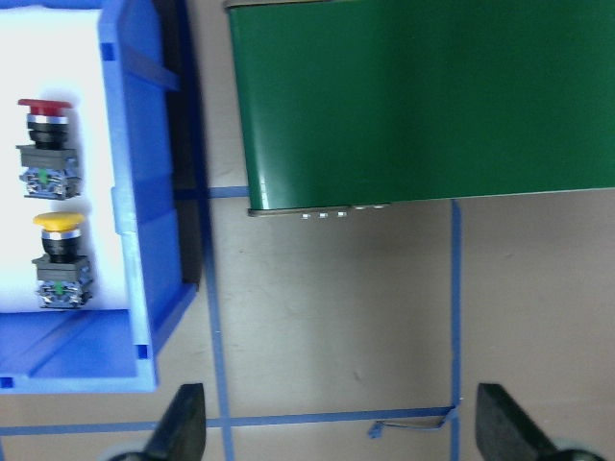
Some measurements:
- camera range to point column 319, row 438 (centimeters): 46.9
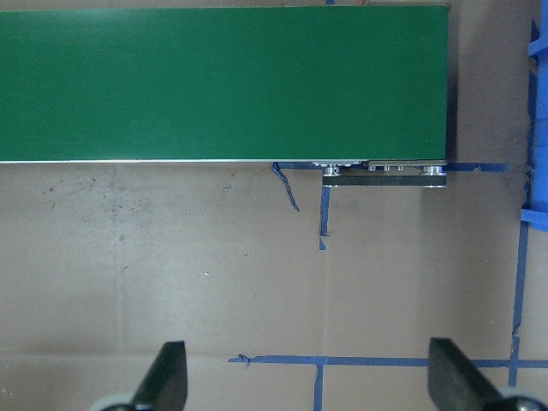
- camera range to point column 395, row 138 (centimeters): 39.9
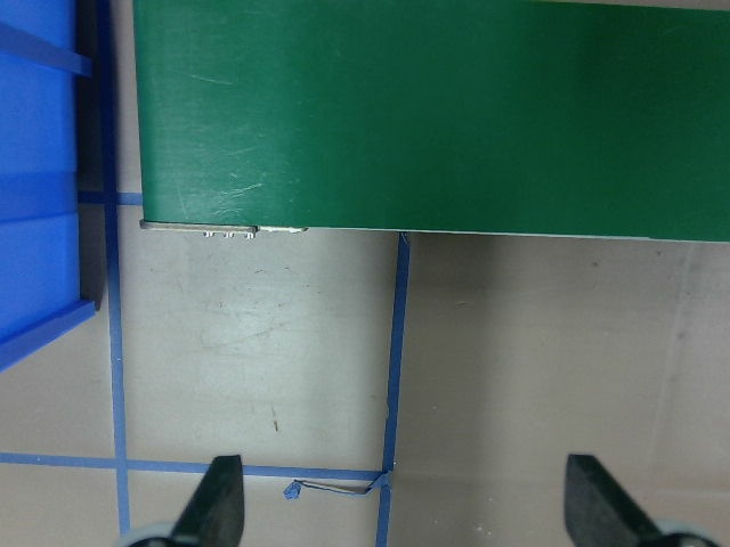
- camera range to point column 95, row 119 (centimeters): 41.2
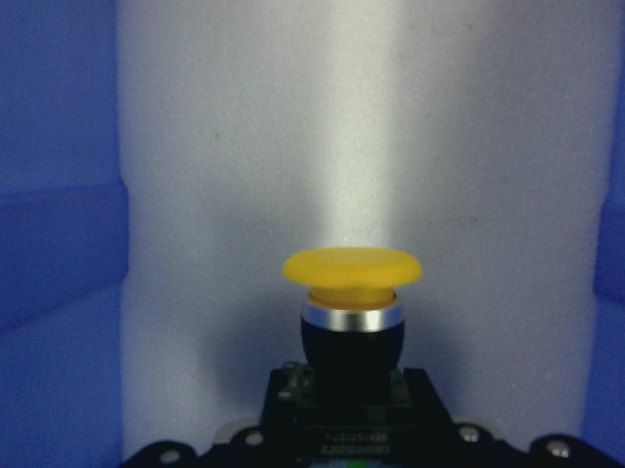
- camera range to point column 86, row 374 (centimeters): 15.0
